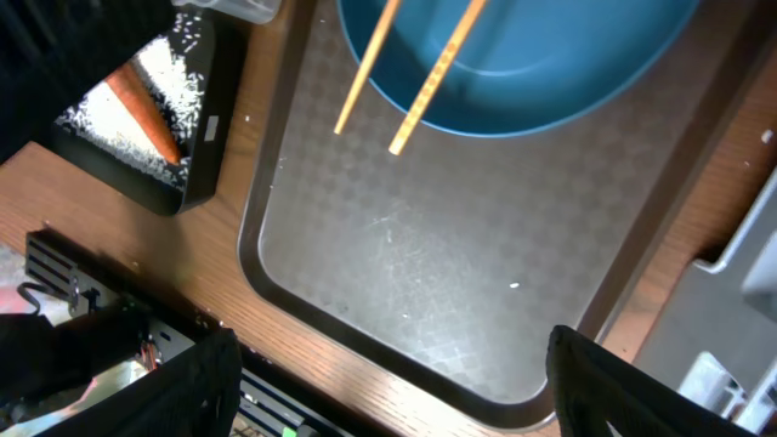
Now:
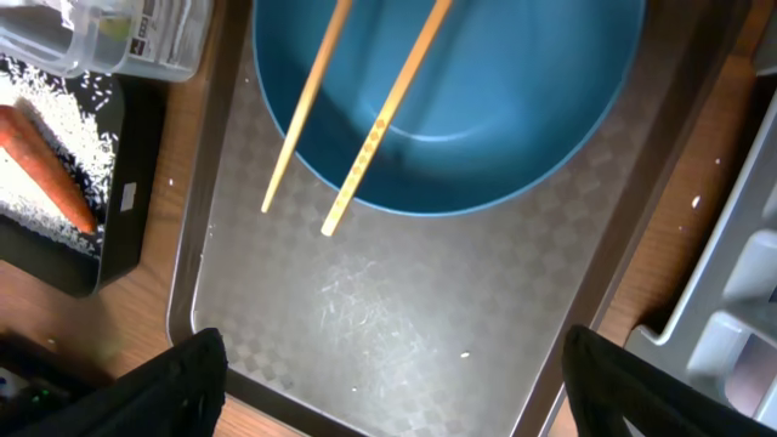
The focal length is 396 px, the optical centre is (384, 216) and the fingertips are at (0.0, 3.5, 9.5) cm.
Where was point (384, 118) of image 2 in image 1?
[455, 41]
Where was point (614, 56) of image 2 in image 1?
out of view
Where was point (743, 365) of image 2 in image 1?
out of view
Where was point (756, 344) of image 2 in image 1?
out of view
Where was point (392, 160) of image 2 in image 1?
[455, 94]
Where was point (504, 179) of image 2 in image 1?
[564, 105]
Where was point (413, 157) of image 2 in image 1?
[475, 90]
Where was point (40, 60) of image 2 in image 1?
out of view
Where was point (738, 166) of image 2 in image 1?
out of view
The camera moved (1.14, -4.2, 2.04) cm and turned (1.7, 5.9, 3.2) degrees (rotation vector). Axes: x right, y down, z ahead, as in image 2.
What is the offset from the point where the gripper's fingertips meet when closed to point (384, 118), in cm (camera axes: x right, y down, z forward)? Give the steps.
Same point in image 1: (455, 41)
Lens distortion: small
Corrected for the turn = (455, 41) rotated by (-1.7, -5.9, -3.2) degrees = (404, 54)
Parallax in y = 54 - 118 = -64 px
Pixels from centre = 54 - 216 = -162 px
Depth = (focal length · move down - pixels from centre · move ahead) / parallax = (396 · (-4.2) - (-162) · 2.04) / (-64) = (-1663.2 - (-330.48)) / (-64) = -1332.72 / (-64) = 20.8 cm
Right of the camera = (x - centre x) · depth / focal length = (384 - 384) · 20.8 / 396 = 0.0 cm
Down from the camera = (y - centre y) · depth / focal length = (118 - 216) · 20.8 / 396 = -5.1 cm
Offset = (right, down, depth) - fingertips = (0.0, -5.1, 20.8) - (0.0, 3.5, 9.5) = (0.0, -8.6, 11.3) cm
Between the fingers? no
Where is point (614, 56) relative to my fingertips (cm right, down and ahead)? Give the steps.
Same point in image 1: out of view, so can't triangulate
Depth by eye ≈ 19.0 cm
Right of the camera ≈ 11.2 cm
Down from the camera ≈ -7.8 cm
Offset = (right, down, depth) - fingertips = (11.2, -7.8, 19.0) - (0.0, 3.5, 9.5) = (11.2, -11.3, 9.5) cm
Between the fingers? no
